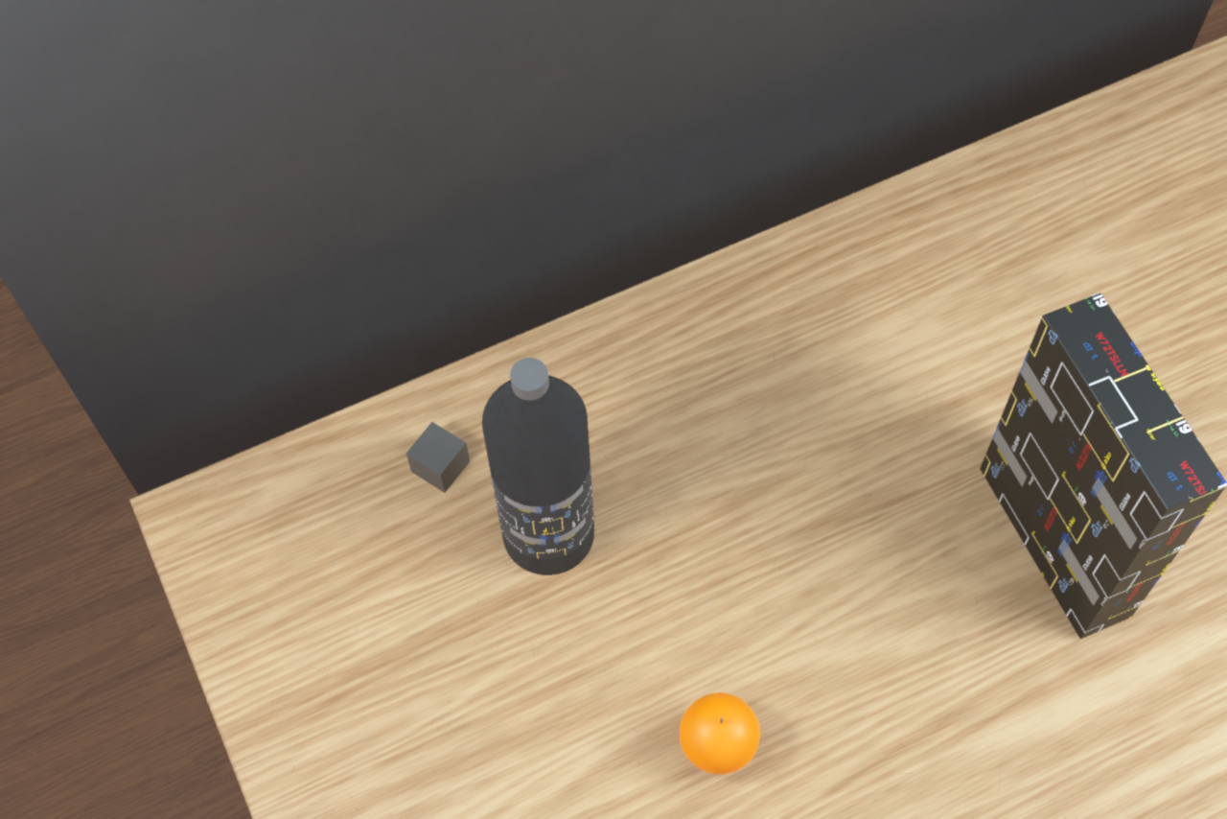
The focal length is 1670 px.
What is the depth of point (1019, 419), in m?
1.484
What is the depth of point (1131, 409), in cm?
132.1
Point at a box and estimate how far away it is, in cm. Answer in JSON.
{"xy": [1097, 466], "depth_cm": 136.9}
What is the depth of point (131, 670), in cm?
240.6
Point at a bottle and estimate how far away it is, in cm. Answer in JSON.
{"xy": [541, 469], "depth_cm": 137.2}
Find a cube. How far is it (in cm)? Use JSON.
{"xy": [438, 456], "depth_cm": 158.7}
